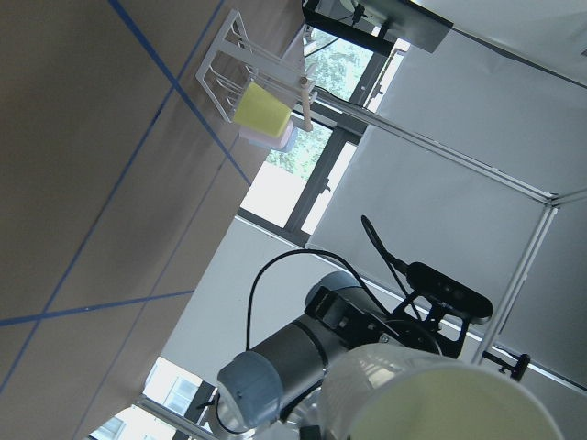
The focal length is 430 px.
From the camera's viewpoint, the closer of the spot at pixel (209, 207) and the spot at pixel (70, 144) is the spot at pixel (70, 144).
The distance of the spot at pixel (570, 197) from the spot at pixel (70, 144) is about 1.331 meters.
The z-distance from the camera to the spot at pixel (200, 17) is 0.630 meters.
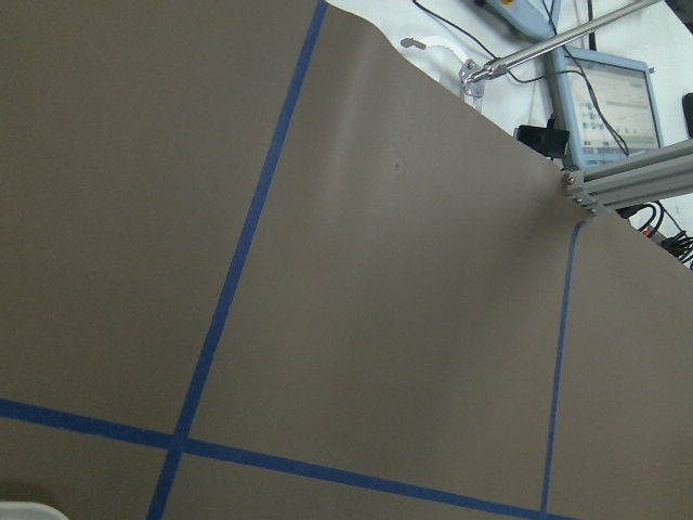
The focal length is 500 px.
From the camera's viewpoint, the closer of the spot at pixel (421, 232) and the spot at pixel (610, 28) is the spot at pixel (421, 232).
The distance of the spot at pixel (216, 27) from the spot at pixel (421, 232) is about 0.253 meters.
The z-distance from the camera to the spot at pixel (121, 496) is 0.321 meters.
